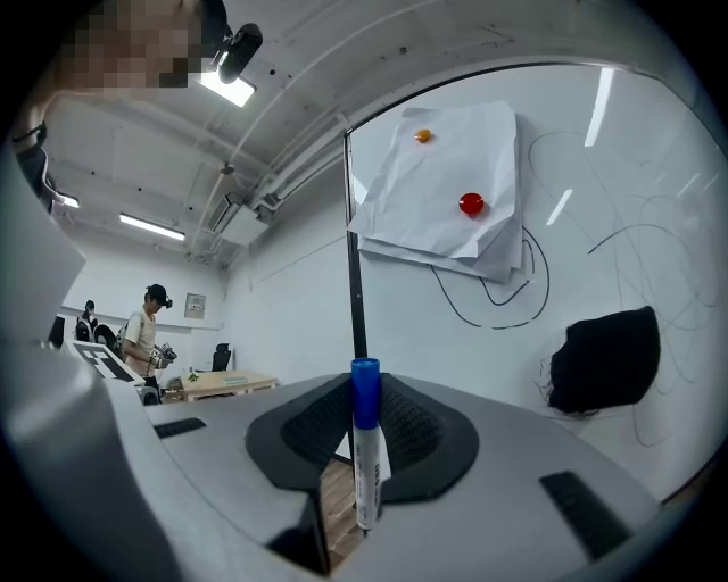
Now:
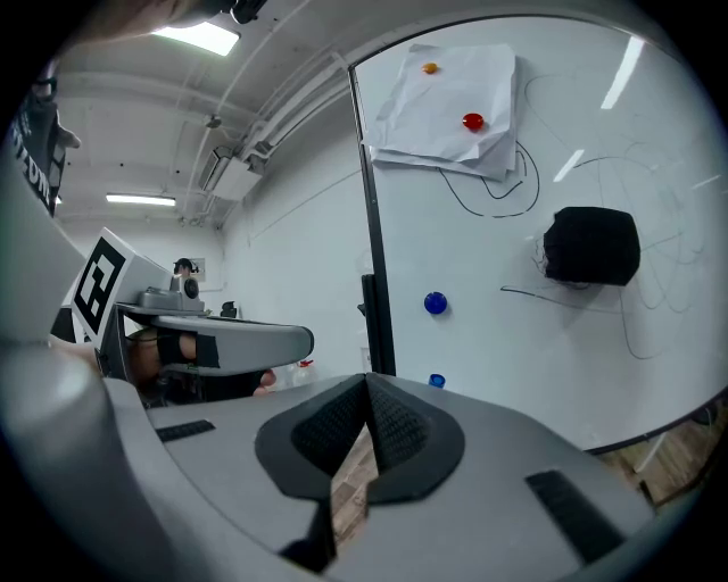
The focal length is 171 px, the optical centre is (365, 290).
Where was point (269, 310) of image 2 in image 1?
[263, 359]
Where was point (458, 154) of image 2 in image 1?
[453, 248]
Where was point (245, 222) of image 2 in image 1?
[249, 267]
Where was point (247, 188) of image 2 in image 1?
[254, 235]
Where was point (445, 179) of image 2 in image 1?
[437, 278]
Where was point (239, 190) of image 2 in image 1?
[246, 236]
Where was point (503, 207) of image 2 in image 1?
[505, 316]
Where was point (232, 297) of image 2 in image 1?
[228, 339]
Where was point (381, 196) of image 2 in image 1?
[367, 291]
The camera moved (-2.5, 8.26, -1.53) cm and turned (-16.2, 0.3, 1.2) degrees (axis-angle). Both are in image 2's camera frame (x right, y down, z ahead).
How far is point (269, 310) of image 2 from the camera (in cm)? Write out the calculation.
In image 1: (263, 359)
Lens distortion: too large to triangulate
Estimated depth ≈ 231.2 cm
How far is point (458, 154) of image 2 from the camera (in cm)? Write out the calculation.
In image 1: (453, 248)
Lens distortion: too large to triangulate
Estimated depth ≈ 17.7 cm
